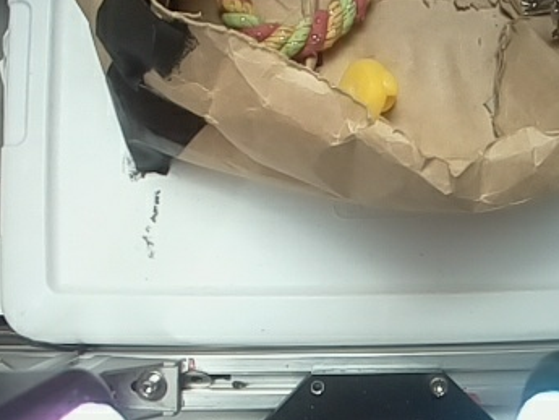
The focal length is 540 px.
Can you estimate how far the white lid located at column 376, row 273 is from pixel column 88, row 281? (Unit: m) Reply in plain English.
As the crow flies, pixel column 88, row 281 to the white lid located at column 376, row 273 is 0.151 meters.
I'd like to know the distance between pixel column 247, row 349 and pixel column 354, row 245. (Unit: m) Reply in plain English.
The distance from pixel column 247, row 349 to pixel column 354, row 245 is 0.077 meters.
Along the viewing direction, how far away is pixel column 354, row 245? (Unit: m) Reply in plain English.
In this image, the depth of pixel column 354, row 245 is roughly 0.275 meters.
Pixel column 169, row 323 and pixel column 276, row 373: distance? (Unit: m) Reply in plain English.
As the crow flies, pixel column 169, row 323 to pixel column 276, row 373 is 0.061 meters.
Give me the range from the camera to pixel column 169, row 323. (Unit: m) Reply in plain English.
The depth at pixel column 169, row 323 is 0.277 meters.
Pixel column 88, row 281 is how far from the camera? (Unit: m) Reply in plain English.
The distance between the lens and pixel column 88, row 281 is 0.284 meters.
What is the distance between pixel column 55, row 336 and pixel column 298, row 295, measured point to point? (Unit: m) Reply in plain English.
distance from pixel column 55, row 336 to pixel column 298, row 295 is roughly 0.129 meters
